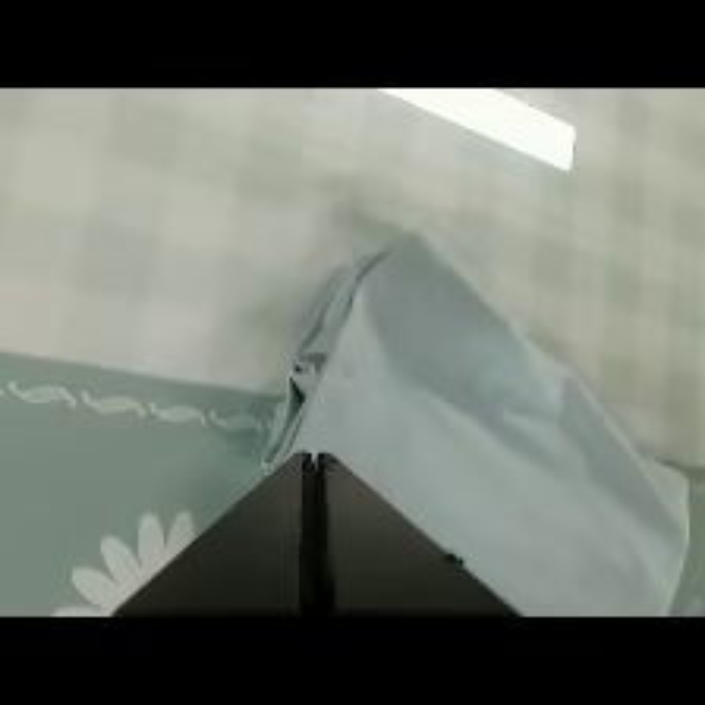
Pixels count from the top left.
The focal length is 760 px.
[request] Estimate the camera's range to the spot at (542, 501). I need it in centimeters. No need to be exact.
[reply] about 51cm
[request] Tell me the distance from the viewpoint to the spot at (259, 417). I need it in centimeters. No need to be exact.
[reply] about 43cm
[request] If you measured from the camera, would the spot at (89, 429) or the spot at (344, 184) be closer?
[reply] the spot at (89, 429)
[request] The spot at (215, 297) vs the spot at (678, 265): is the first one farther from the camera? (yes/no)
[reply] no
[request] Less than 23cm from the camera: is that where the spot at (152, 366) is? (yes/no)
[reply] no
